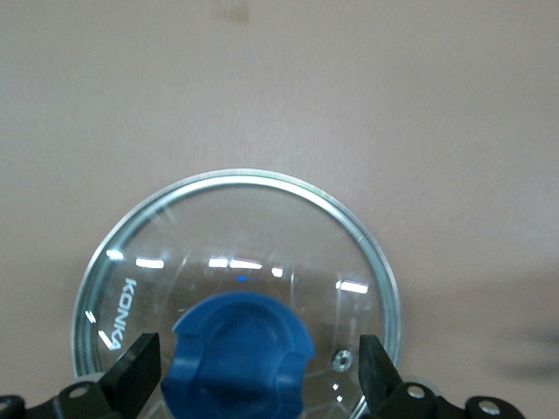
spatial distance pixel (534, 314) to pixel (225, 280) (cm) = 18.1
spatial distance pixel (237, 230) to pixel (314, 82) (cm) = 9.4
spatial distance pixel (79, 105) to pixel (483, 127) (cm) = 22.9
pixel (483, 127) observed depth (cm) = 19.8
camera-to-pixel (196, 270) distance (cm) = 18.2
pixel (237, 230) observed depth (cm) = 18.5
